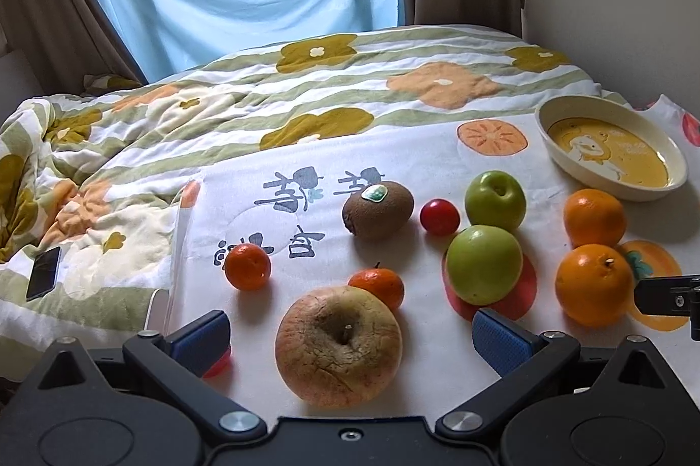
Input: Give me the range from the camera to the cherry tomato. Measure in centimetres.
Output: 29.6 cm.
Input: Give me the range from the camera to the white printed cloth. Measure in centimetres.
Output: 38.9 cm.
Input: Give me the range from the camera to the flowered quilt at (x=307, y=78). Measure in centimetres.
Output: 101.5 cm.
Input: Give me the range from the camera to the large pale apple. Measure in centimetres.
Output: 18.4 cm.
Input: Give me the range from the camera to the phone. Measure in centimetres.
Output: 59.0 cm.
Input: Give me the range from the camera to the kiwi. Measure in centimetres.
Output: 29.1 cm.
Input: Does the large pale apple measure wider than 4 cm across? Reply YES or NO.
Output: YES.
